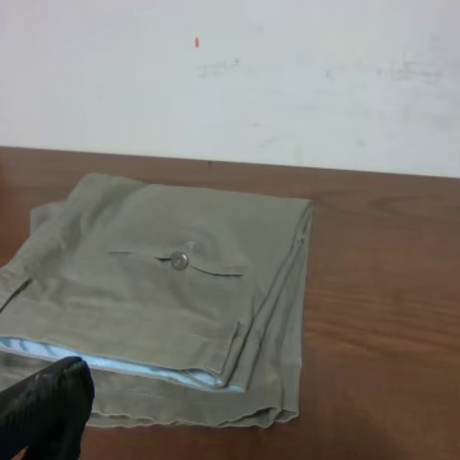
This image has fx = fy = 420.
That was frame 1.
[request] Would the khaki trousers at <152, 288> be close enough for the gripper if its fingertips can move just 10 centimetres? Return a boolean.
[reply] False
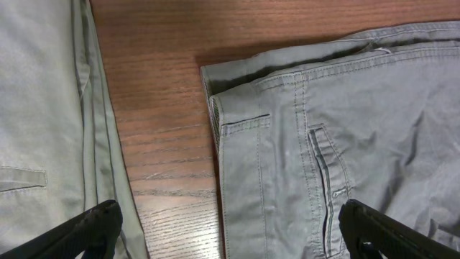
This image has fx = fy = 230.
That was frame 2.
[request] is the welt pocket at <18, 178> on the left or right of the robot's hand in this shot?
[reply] Left.
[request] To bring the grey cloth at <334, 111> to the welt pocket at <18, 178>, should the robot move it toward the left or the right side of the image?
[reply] Left.
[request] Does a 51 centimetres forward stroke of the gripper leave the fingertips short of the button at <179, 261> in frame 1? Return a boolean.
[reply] False
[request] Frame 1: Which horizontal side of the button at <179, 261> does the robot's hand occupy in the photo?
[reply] Right.
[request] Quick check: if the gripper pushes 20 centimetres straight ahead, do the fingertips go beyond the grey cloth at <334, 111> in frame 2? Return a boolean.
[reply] True
